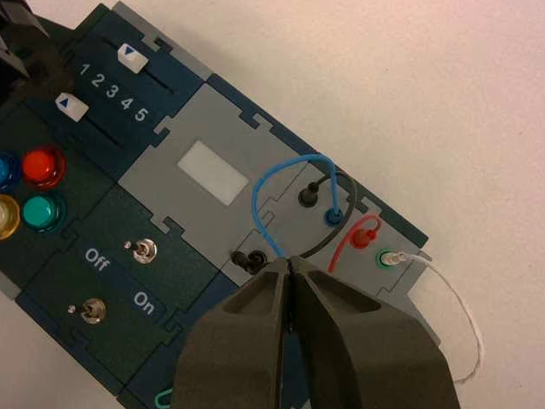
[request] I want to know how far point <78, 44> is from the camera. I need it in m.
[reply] 0.281m
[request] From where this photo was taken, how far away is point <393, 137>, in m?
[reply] 0.355m
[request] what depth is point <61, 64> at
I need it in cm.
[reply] 23.3cm
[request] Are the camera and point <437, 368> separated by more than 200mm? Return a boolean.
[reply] false
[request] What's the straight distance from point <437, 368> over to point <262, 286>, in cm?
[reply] 5.0cm
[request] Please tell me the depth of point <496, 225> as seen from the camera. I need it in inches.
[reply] 13.4in
